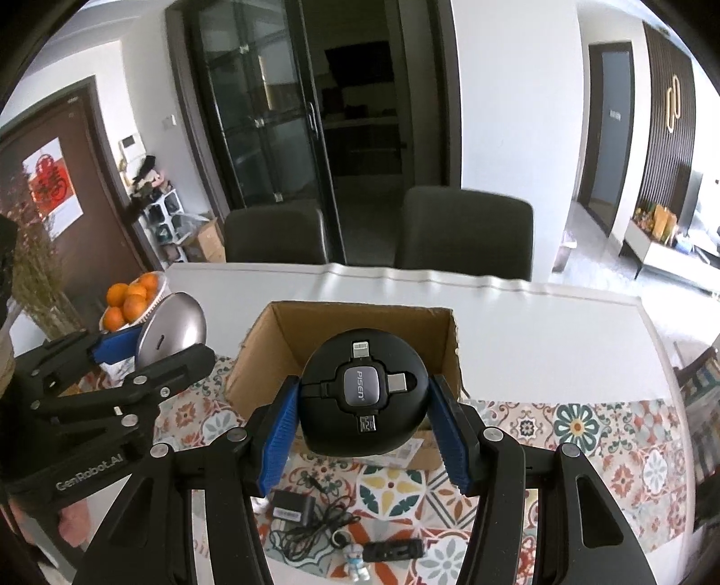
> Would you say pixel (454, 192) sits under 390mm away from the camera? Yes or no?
no
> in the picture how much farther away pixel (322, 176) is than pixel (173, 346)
1320mm
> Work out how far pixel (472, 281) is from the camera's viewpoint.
559mm
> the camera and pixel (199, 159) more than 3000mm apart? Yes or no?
no
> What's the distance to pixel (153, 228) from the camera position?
1585mm
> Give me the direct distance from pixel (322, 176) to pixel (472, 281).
1218mm
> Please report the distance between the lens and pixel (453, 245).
708mm
